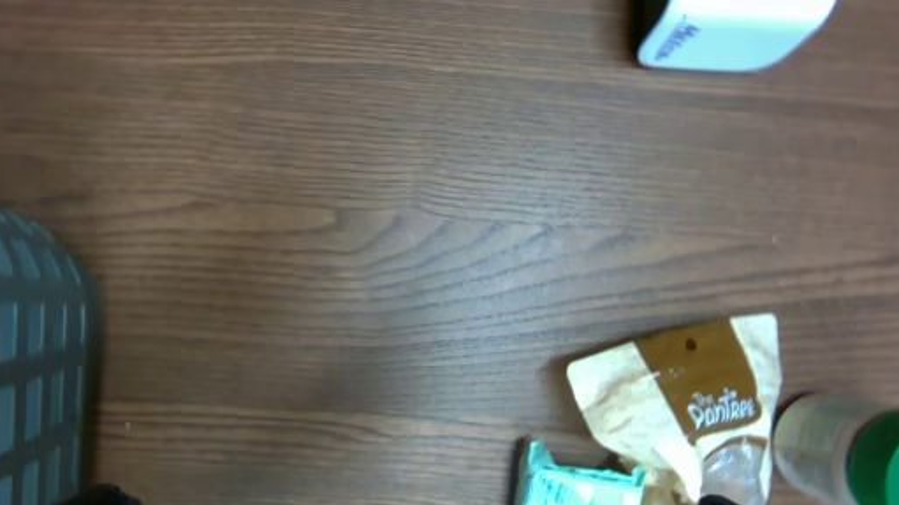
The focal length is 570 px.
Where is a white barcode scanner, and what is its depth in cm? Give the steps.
Pixel: (729, 36)
Endpoints: (641, 36), (810, 36)
Size in the image = 810 - 641 = 169 px
Real size ≈ 9.0 cm
Distance = focal length · real size / size in the image = 570 · 9.0 / 169 = 30.4 cm
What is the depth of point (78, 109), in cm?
33.4
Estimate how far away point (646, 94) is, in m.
0.355
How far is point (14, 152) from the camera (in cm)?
33.2
